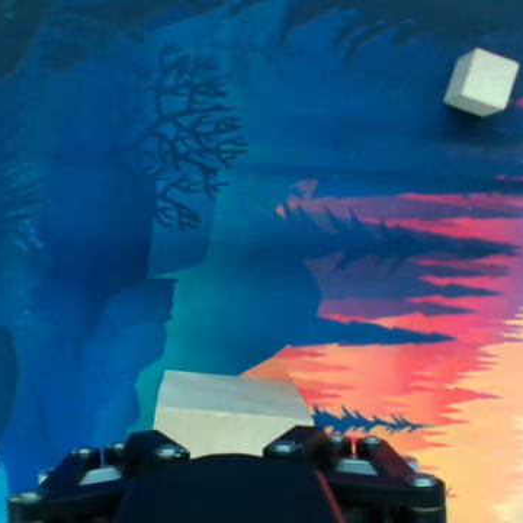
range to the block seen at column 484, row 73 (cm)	27.4
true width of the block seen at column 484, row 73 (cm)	2.5
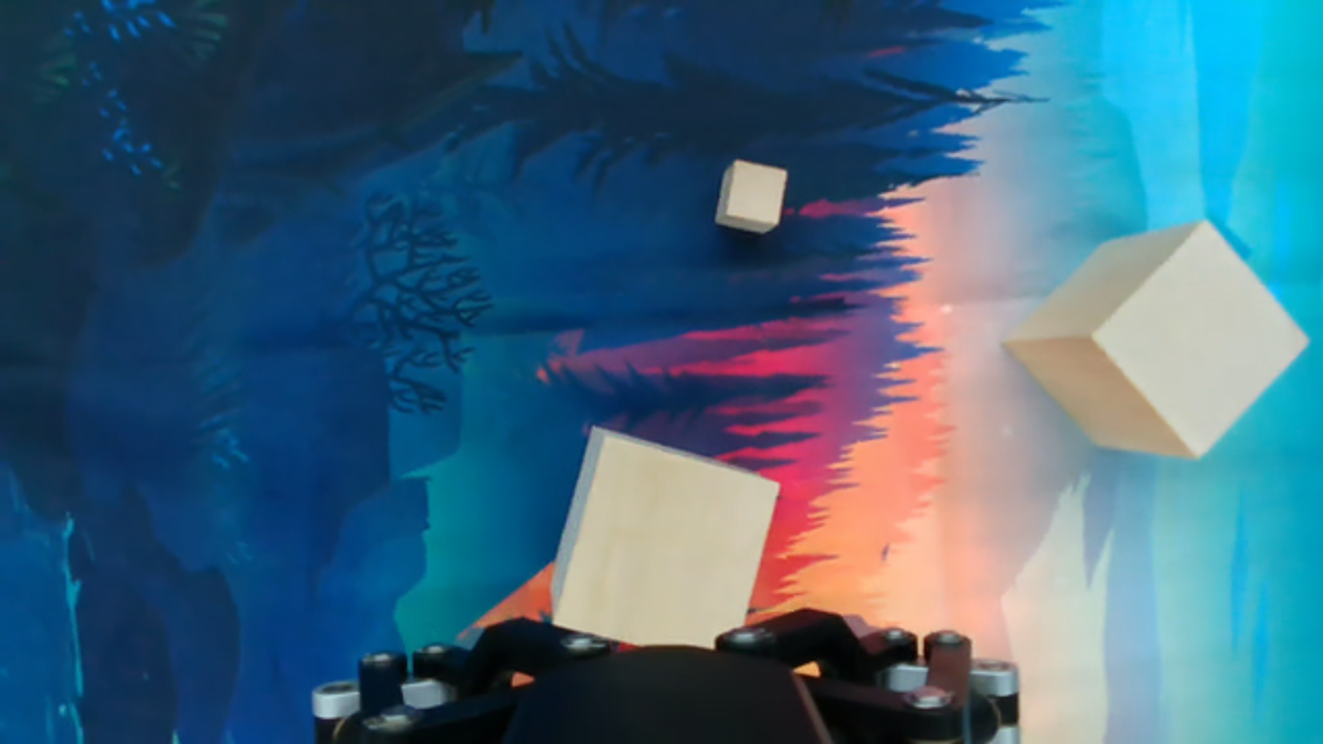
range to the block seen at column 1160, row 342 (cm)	31.5
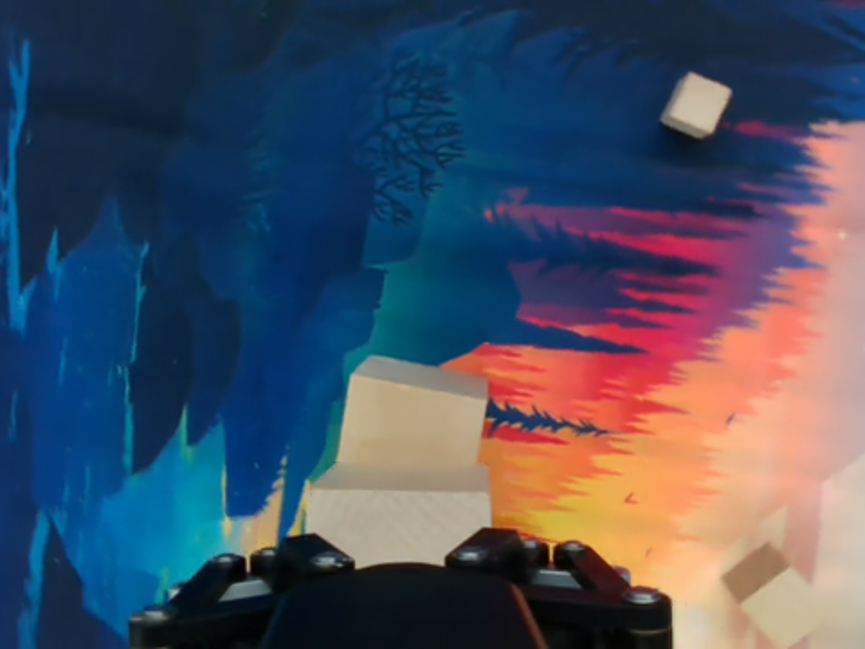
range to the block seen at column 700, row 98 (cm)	35.5
